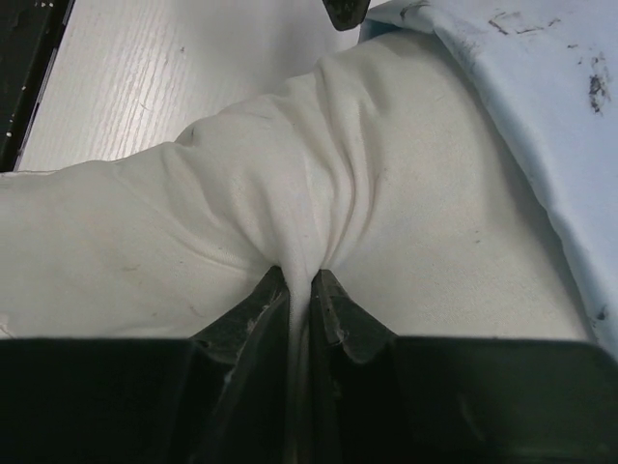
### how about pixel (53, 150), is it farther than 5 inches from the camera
yes

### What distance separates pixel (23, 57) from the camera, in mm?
234 millimetres

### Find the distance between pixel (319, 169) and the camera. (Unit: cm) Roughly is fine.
13 centimetres

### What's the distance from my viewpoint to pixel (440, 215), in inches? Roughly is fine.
5 inches

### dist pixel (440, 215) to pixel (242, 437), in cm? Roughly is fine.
9 centimetres

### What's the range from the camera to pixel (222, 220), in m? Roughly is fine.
0.13 metres

